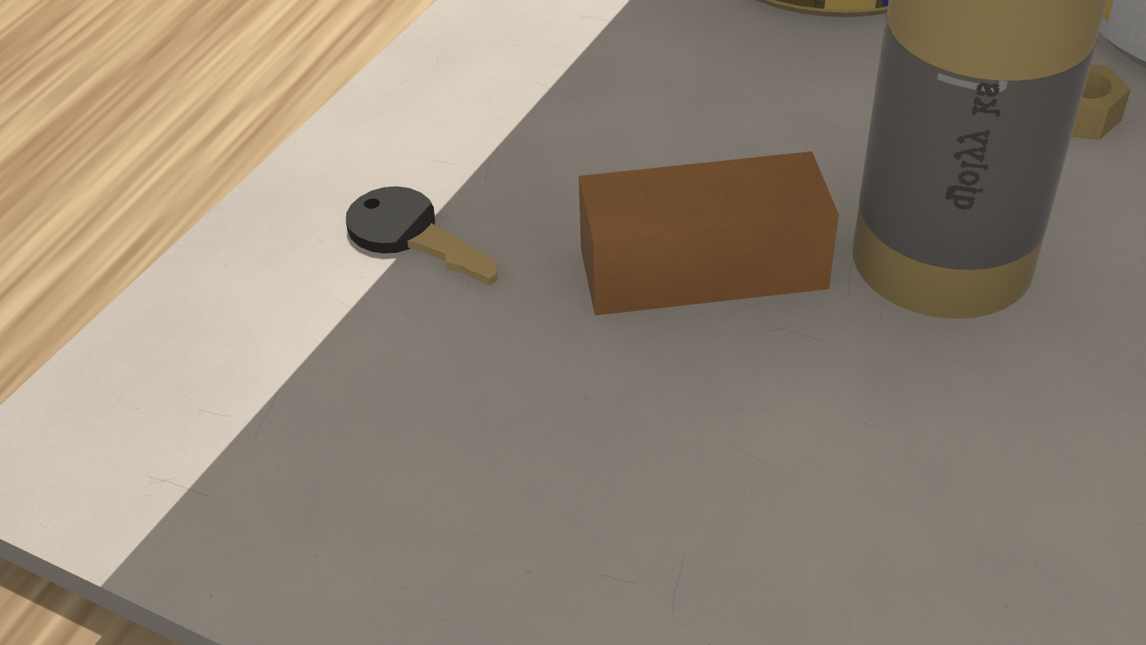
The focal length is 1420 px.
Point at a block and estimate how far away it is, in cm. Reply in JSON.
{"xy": [706, 232], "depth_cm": 31.4}
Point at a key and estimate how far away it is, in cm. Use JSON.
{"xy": [414, 229], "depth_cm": 34.6}
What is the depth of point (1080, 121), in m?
0.367
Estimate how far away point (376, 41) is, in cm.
42.6
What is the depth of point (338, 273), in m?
0.340
